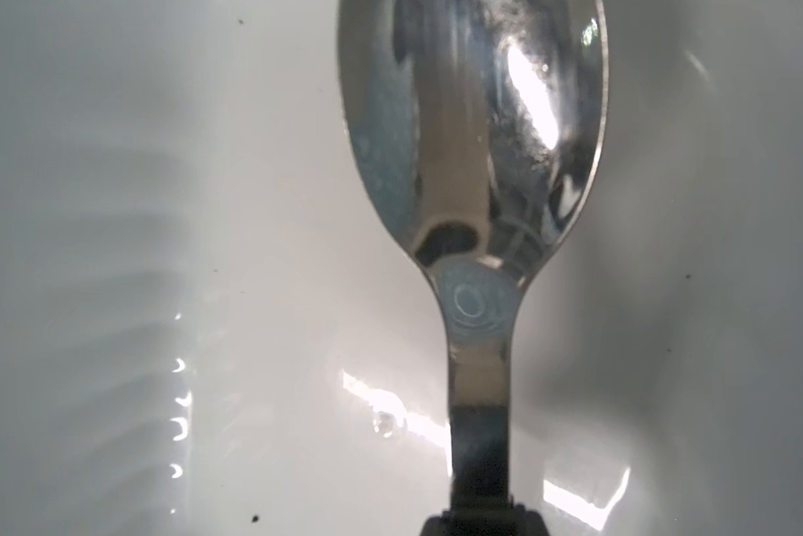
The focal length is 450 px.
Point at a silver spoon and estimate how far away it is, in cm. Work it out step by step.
Position in the image: (473, 54)
Edge pixels: (362, 180), (592, 180)
Size in the image = 592 - 362 = 230 px
Real size ≈ 4.1 cm
Depth = focal length · real size / size in the image = 450 · 4.1 / 230 = 8.0 cm
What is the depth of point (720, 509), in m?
0.112
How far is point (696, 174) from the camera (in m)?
0.097
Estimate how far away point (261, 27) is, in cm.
11.2
